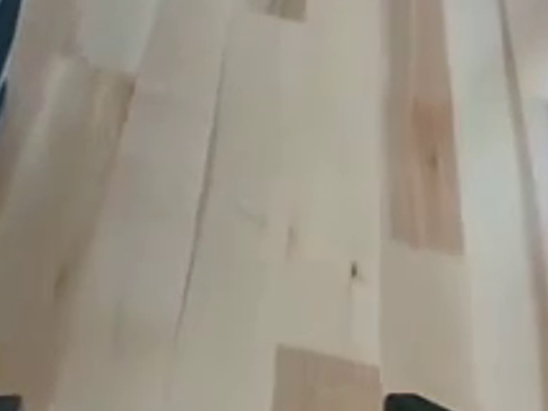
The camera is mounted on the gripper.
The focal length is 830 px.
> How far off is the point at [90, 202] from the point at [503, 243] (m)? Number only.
0.208
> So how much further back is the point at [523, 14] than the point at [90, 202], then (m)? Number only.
0.205
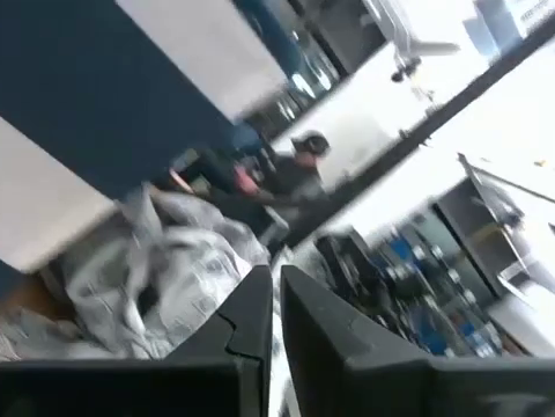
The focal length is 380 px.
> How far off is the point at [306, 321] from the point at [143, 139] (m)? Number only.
0.116
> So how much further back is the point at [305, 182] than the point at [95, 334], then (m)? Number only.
2.417
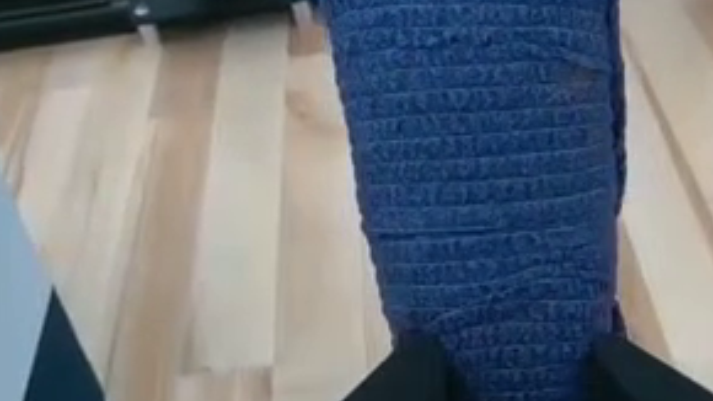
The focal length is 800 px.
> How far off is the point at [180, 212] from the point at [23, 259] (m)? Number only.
0.180
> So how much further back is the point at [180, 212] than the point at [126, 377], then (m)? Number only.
0.073
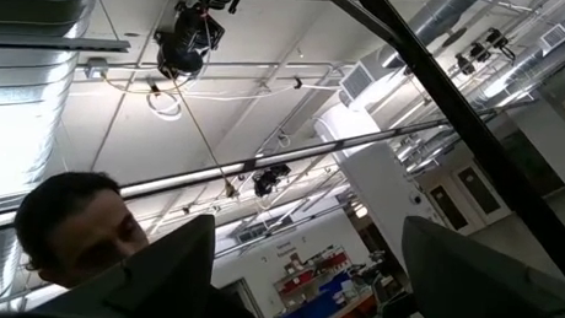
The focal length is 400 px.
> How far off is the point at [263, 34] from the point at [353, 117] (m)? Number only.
1.748
